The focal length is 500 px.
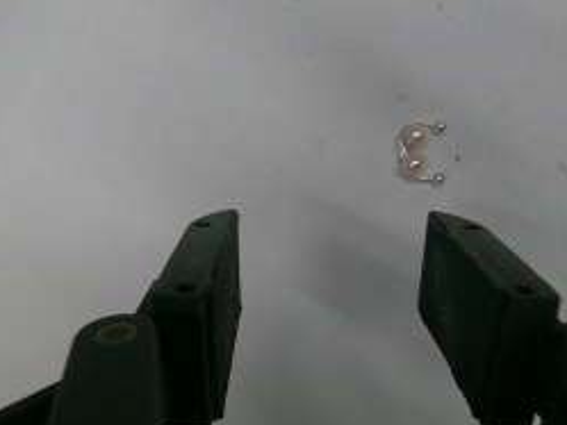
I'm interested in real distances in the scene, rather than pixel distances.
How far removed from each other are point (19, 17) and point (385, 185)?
0.366ft

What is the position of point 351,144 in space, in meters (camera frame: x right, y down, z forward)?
(0.018, -0.018, 0.134)

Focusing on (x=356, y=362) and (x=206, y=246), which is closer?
(x=206, y=246)

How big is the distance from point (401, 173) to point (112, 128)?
0.080m

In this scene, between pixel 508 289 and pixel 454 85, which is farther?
pixel 454 85

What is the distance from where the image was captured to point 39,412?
0.064 metres

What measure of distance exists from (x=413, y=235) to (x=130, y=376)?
0.091 m

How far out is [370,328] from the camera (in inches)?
5.22

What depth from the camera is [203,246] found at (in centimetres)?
8.5

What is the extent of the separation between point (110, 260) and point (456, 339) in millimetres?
95

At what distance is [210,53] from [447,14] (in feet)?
0.210

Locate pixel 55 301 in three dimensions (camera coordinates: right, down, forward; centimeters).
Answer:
(-6.4, 2.5, 13.9)

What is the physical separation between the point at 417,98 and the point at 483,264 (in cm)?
6.7

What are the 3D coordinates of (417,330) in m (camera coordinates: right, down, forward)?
(0.036, 0.032, 0.132)

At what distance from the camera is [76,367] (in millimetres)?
62

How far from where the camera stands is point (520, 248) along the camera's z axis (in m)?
0.130

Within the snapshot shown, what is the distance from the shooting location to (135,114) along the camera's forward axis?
0.452 ft

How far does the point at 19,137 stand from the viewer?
14.0 centimetres

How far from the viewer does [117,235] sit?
0.138m

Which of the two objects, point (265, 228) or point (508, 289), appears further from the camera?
point (265, 228)

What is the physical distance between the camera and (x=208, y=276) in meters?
0.075
